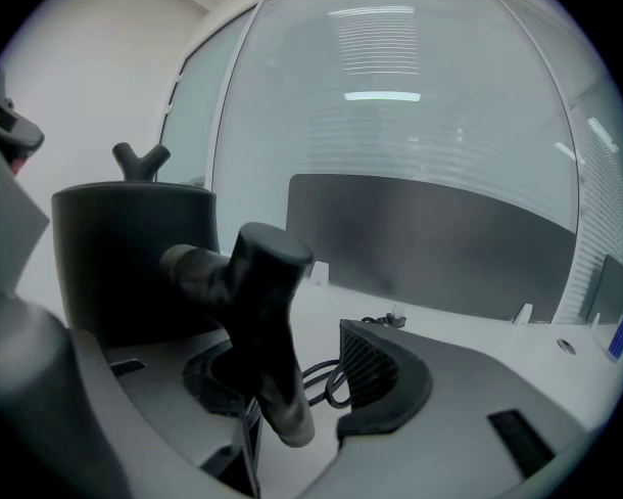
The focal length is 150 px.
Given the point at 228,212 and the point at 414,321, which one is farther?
the point at 228,212

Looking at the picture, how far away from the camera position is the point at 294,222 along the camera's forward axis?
37.7cm

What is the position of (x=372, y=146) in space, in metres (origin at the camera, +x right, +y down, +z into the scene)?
(0.139, -0.231, 0.298)

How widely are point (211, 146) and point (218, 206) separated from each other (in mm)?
256

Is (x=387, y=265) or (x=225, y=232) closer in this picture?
(x=387, y=265)

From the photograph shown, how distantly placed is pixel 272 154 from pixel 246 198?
162 mm

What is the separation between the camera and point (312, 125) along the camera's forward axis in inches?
13.34

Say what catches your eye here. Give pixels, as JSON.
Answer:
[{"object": "handle", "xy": [269, 324]}]

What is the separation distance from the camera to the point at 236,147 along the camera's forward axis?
0.450 m

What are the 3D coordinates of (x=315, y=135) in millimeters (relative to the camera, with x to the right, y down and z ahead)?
(11, -293, 342)

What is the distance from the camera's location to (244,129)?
1.390 feet

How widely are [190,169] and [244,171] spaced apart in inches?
17.59

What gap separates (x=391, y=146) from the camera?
11.11 inches

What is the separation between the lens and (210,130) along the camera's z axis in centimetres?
50.3

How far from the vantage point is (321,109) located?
0.320 m

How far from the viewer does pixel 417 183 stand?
25.0cm

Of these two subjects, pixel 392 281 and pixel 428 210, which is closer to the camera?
pixel 428 210

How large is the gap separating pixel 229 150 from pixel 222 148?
0.053m
